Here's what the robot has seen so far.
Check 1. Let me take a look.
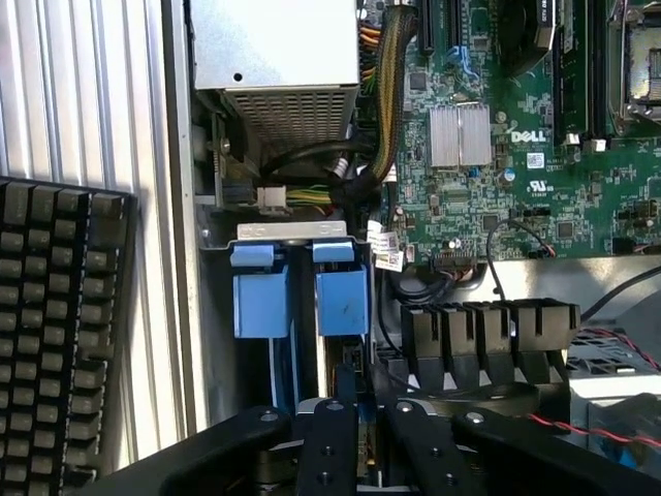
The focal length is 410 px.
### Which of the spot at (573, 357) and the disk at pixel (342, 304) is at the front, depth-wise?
disk at pixel (342, 304)

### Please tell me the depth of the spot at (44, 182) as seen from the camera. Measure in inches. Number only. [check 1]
11.8

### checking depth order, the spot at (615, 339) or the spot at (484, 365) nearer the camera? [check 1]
spot at (484, 365)

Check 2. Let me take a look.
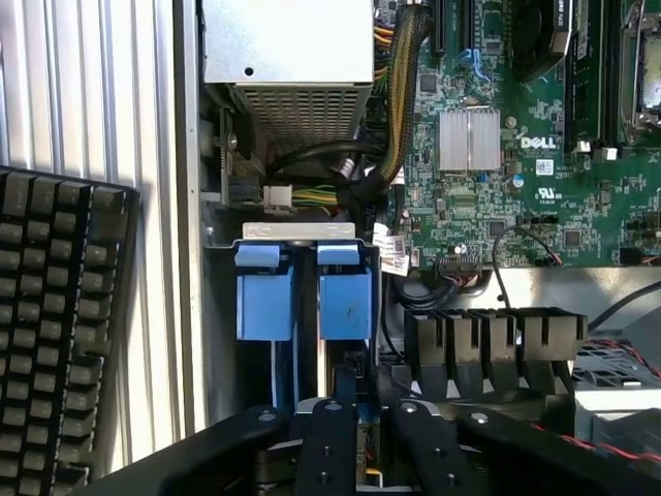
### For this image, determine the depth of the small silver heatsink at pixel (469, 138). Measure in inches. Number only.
11.4

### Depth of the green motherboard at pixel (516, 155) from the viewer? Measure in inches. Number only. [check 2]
11.8

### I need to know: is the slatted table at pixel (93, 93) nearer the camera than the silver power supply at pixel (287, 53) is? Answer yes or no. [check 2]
no

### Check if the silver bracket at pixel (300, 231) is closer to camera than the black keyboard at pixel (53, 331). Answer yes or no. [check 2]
yes

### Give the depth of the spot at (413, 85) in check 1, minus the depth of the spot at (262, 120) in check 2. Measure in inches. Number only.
4.0

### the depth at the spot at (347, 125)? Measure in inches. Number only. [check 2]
8.3

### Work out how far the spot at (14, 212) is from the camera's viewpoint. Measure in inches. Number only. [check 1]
11.2

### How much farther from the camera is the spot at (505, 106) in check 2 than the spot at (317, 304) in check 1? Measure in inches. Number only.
5.0

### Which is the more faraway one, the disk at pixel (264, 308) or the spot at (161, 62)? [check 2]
spot at (161, 62)

